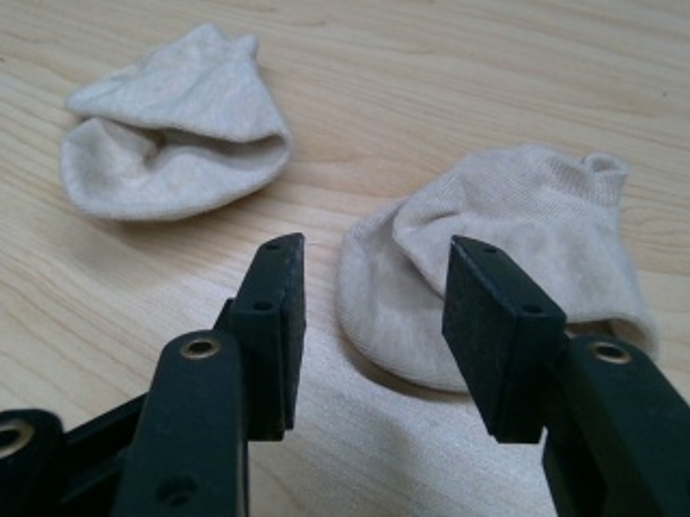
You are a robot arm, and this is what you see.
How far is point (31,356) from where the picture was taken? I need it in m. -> The depth is 0.133 m.
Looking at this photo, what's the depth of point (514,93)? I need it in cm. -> Approximately 23.3 cm.
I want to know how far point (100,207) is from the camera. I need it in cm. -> Around 15.0 cm.
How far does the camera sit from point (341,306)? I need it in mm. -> 143 mm.
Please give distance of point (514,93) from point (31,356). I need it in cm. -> 22.9 cm or so.
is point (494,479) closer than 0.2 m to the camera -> yep
